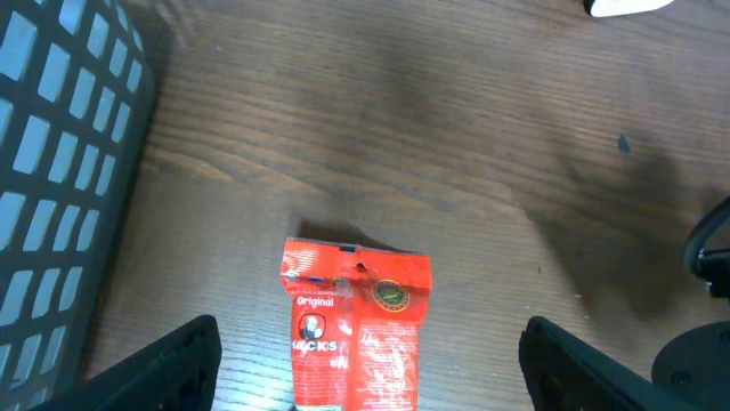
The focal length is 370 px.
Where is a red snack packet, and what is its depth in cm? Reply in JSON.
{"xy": [358, 287], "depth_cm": 25.6}
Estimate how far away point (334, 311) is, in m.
0.245
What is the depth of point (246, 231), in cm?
28.9
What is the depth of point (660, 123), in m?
0.330
